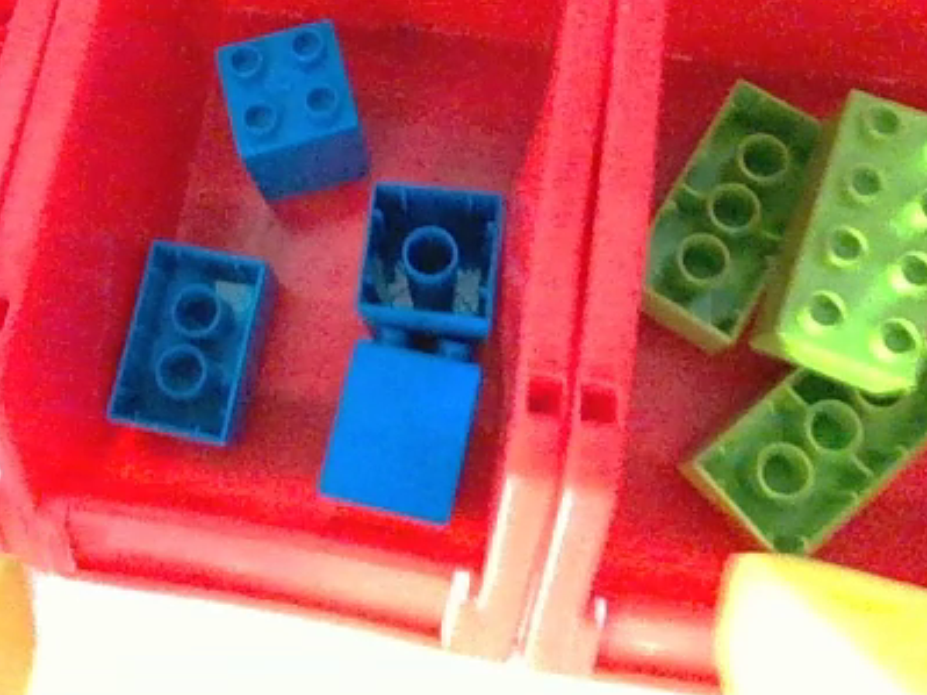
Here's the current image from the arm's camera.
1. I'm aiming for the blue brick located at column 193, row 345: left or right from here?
left
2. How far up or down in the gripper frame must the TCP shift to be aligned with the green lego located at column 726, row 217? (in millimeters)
down 22 millimetres
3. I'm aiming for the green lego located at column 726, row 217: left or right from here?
right
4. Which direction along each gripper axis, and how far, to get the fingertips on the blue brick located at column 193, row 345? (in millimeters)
left 47 millimetres, then down 50 millimetres, then forward 133 millimetres
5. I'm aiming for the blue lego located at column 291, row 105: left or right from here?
left
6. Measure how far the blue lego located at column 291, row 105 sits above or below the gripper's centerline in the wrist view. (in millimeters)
up 6 millimetres
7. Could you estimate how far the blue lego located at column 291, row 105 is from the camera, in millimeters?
232 millimetres
